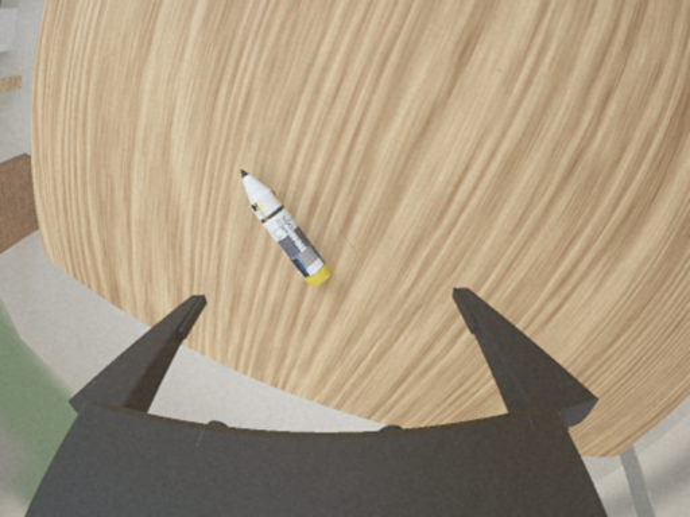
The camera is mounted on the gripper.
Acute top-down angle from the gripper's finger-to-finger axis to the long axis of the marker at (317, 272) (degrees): 59
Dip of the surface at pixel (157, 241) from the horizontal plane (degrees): 0
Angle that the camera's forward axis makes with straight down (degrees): 31
